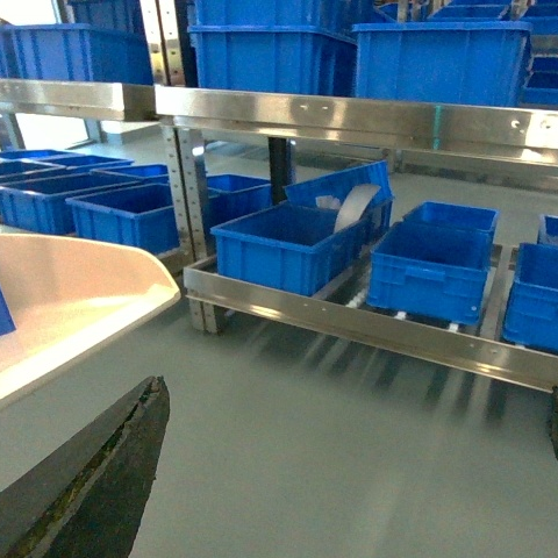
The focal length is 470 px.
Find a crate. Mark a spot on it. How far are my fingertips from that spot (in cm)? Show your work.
Where the fingertips would meet: at (355, 393), depth ~ 10.1 cm
Crate: at (477, 64), depth ~ 93.3 cm
Forward = object depth - fingertip depth = 93.3 - 10.1 = 83.2 cm
Right of the fingertips ~ 32.0 cm
Down from the fingertips ~ -47.3 cm
Straight-line distance = sqrt(forward**2 + right**2 + down**2) = sqrt(83.2**2 + 32.0**2 + (-47.3)**2) = 100.9 cm
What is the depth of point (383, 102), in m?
0.990
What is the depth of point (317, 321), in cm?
134.0
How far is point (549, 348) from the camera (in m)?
1.187
